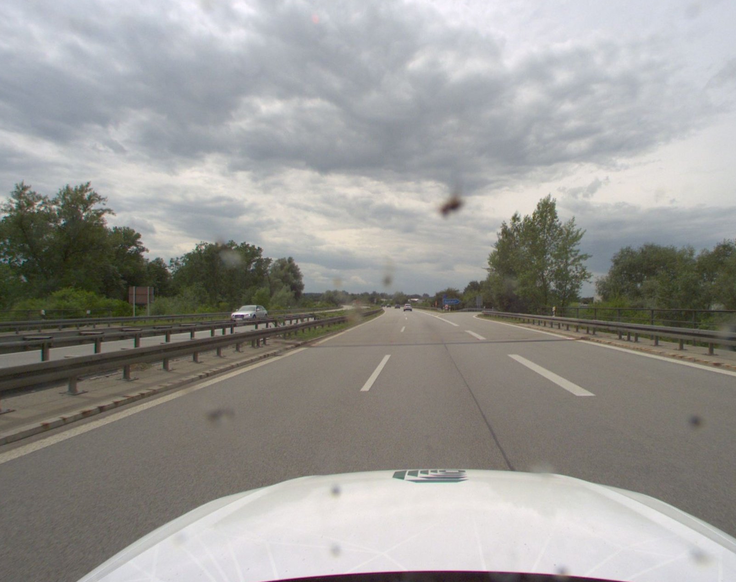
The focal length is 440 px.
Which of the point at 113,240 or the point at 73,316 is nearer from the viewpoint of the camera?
the point at 73,316

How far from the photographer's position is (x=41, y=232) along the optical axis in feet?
211

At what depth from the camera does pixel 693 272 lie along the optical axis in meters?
47.8

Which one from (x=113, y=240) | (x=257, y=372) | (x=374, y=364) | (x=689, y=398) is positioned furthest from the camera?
(x=113, y=240)

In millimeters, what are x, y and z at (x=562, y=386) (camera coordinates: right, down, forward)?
(3591, 1722, 7695)

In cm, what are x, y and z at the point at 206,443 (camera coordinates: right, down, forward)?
(-182, 175, 541)

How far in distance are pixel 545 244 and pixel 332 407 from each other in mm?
35320

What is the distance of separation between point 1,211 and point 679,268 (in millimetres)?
89839

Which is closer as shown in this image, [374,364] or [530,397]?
[530,397]

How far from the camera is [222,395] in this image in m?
8.54

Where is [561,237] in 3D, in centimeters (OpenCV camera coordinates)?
(1693, -458, 3687)

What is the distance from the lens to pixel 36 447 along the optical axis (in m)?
5.73

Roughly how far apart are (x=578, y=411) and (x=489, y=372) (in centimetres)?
400

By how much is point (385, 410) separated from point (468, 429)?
5.44 feet

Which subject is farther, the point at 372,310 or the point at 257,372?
the point at 372,310

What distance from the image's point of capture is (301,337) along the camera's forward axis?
69.7 feet

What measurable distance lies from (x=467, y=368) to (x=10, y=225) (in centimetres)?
6979

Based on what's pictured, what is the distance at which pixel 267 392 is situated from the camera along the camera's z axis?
337 inches

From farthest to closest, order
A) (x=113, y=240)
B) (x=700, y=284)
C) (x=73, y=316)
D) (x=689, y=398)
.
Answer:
(x=113, y=240) → (x=700, y=284) → (x=73, y=316) → (x=689, y=398)

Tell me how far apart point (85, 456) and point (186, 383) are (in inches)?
182

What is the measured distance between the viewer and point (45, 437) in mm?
6260

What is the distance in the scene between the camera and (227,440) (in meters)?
5.54

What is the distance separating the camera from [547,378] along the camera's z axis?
8551 mm
